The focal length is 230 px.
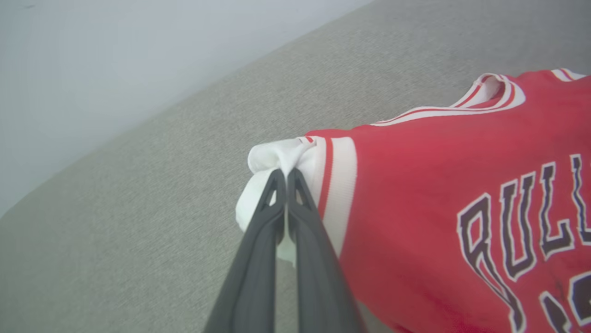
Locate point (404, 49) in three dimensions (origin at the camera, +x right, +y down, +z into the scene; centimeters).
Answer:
(14.8, -14.4, 29.3)

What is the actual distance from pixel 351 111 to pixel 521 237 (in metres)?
0.179

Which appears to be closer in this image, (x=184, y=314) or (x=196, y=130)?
(x=184, y=314)

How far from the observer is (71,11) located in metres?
0.322

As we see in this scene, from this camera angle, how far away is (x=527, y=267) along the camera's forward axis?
14.0cm

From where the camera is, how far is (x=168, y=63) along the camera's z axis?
1.446 feet

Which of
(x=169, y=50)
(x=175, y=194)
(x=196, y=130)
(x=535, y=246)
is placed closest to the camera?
(x=535, y=246)

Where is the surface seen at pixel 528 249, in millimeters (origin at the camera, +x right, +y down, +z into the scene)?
(161, 62, 143)

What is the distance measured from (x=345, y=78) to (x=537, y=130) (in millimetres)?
192

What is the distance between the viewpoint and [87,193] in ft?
0.948

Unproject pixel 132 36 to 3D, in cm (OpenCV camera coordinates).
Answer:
(-27.9, -21.4, 38.3)

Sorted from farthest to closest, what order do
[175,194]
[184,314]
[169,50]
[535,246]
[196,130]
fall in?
[169,50] > [196,130] > [175,194] > [184,314] > [535,246]

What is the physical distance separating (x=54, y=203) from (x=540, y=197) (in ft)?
1.731

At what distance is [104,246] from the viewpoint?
0.772ft

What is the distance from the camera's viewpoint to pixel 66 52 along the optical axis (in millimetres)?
352

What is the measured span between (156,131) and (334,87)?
0.260m

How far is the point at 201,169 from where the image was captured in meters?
0.260

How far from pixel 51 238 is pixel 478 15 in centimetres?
64.0

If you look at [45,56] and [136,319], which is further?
[45,56]

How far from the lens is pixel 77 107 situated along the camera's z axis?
1.359 feet

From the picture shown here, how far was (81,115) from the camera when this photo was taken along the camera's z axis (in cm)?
42.8

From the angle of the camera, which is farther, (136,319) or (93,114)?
(93,114)

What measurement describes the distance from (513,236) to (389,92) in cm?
17.6
